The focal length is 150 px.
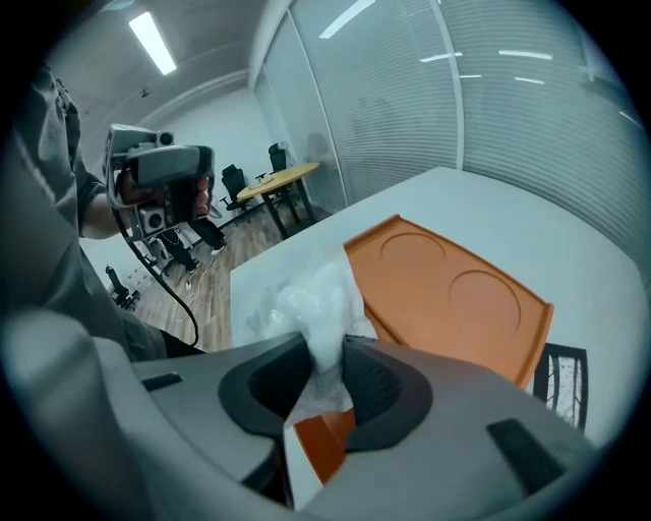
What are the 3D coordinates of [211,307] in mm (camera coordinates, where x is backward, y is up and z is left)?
(-1443, -561, 1294)

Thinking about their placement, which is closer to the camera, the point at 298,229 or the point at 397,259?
the point at 397,259

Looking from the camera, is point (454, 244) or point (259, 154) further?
point (259, 154)

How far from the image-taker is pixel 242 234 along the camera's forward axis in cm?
261.5

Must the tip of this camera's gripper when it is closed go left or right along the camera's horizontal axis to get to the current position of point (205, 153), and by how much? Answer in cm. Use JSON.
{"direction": "left", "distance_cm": 9.3}

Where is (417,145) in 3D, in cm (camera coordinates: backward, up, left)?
(-64.5, 60.7, -48.9)

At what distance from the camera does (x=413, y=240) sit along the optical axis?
7.76 inches

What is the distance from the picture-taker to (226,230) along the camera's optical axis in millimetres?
3088

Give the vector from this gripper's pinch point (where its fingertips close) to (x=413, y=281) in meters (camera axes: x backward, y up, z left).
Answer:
(-0.048, 0.027, -0.102)

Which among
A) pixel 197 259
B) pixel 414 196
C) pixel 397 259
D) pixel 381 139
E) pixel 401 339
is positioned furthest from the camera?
pixel 197 259

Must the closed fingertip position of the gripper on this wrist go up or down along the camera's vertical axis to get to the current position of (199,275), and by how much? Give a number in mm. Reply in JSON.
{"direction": "down", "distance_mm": 225}

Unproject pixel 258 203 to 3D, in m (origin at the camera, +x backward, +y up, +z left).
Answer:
(-3.332, 1.289, 1.590)

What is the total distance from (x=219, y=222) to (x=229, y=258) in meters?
1.72

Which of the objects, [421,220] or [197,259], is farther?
[197,259]

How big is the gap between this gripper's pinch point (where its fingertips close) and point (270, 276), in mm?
259

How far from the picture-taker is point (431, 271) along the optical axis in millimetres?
155

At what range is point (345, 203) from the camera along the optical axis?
1.66 meters

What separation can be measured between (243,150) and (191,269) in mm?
2492

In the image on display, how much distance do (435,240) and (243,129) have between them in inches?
144.72

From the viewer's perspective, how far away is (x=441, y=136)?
0.51 meters

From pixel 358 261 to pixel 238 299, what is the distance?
274 mm

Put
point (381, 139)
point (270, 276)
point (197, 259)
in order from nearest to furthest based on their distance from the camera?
1. point (270, 276)
2. point (381, 139)
3. point (197, 259)

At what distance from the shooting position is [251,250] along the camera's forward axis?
207.4 cm

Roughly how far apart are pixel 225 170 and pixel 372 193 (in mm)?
3007

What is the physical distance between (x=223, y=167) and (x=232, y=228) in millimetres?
1311

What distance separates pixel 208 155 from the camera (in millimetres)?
96

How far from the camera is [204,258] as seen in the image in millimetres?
2391
